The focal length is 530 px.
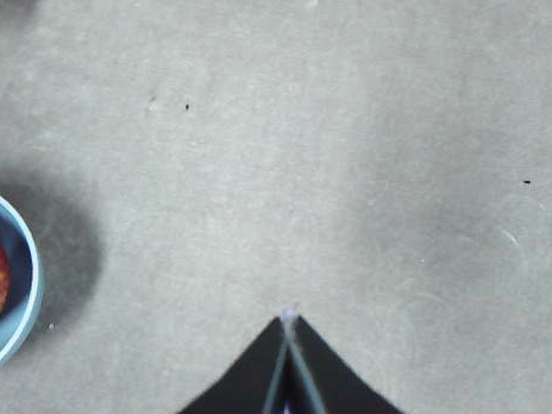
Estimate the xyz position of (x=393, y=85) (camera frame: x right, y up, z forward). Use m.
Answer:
(0.087, 0.091, 0.400)

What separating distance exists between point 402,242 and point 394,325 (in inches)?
2.25

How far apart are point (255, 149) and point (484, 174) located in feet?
0.543

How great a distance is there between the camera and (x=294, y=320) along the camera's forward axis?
12.4cm

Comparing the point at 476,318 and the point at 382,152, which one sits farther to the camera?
the point at 382,152

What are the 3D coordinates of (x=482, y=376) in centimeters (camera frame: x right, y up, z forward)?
(13.3, -11.0, 34.1)

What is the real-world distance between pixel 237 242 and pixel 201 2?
18.6cm

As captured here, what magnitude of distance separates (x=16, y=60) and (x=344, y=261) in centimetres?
26.6

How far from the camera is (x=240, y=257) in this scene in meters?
0.354

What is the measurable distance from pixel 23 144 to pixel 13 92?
40 millimetres

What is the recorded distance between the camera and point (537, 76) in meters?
0.410

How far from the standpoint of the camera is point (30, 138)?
368 millimetres

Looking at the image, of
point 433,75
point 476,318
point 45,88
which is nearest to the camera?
point 476,318

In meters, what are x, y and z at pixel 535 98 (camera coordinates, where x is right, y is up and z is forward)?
(0.196, 0.082, 0.405)

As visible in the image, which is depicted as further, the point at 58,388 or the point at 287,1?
the point at 287,1

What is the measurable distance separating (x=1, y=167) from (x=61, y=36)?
104 mm

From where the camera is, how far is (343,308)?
0.348 m

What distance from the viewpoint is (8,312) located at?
12.94 inches

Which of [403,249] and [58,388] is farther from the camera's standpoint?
[403,249]

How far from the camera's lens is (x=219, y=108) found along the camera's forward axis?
0.385m

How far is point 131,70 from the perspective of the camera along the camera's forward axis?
38.8cm

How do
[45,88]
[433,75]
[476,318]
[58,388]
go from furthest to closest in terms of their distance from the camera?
[433,75] → [45,88] → [476,318] → [58,388]

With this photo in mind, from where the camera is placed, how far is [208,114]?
383 millimetres
